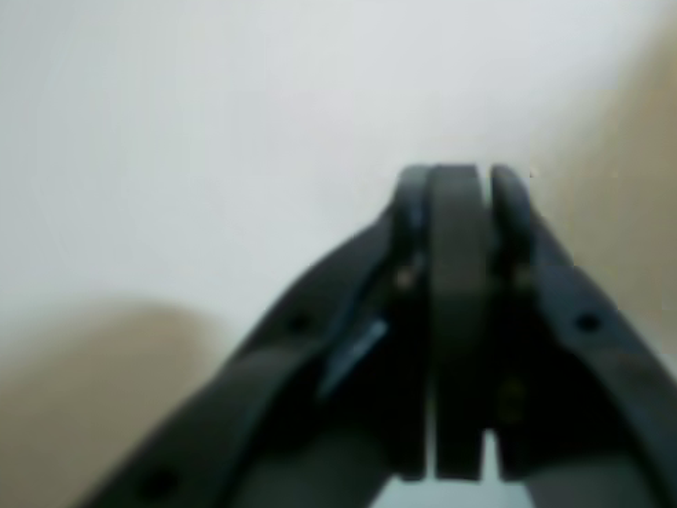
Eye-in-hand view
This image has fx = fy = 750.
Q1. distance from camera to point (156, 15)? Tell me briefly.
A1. 0.160 meters.

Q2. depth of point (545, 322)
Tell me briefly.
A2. Maybe 0.086 meters.

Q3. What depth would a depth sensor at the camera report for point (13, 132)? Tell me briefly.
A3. The camera is 0.156 meters from point (13, 132).

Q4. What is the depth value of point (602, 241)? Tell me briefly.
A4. 0.169 meters.

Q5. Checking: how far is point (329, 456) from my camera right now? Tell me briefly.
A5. About 0.087 meters from the camera.

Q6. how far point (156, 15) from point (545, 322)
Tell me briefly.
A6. Looks like 0.112 meters.

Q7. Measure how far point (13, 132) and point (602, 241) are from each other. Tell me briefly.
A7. Close to 0.126 meters.

